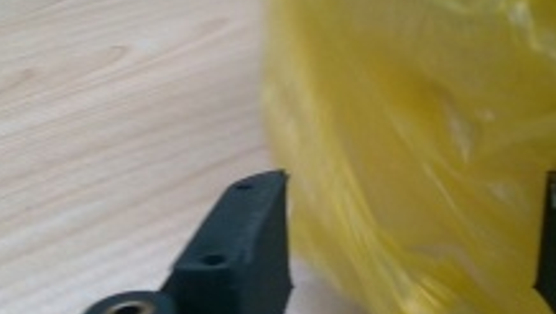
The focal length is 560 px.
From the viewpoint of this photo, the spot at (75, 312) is 7.1 in away.
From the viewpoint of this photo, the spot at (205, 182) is 8.4 in away.
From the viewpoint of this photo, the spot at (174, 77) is 10.2 in away.
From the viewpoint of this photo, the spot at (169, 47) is 10.9 in away.
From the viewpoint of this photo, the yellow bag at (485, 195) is 4.0 in away.
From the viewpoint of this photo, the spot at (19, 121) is 9.8 in away.
